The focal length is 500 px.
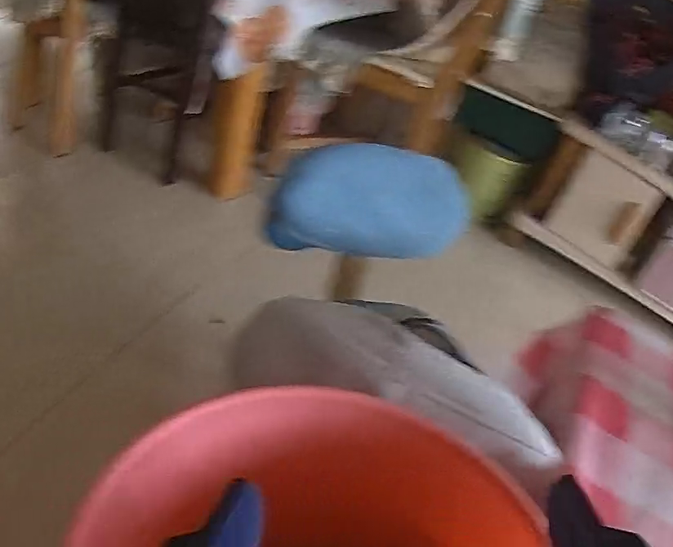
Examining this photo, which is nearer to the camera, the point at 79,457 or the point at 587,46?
the point at 79,457

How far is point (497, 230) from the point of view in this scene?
1.53 m

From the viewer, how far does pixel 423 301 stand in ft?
3.82

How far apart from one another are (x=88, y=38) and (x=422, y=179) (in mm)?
1136

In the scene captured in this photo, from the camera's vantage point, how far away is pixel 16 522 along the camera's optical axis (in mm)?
546

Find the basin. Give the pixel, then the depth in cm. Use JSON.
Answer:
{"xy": [119, 512], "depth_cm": 16.9}

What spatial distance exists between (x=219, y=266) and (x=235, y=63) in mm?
463

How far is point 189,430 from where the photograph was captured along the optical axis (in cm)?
19.7

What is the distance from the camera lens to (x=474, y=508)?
202 millimetres

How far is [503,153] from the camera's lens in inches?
55.55

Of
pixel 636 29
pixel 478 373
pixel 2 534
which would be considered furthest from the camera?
pixel 636 29

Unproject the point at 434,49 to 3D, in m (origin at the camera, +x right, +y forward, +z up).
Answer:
(0.219, 1.128, 0.554)

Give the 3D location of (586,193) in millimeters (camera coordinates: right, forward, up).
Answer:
(683, 1274, 245)

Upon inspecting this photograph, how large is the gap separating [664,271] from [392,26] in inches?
38.96

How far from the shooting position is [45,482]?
0.61 m

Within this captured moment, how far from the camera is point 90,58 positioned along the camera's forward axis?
146.4 centimetres

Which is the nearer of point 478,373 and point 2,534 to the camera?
point 478,373

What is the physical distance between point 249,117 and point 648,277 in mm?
1158
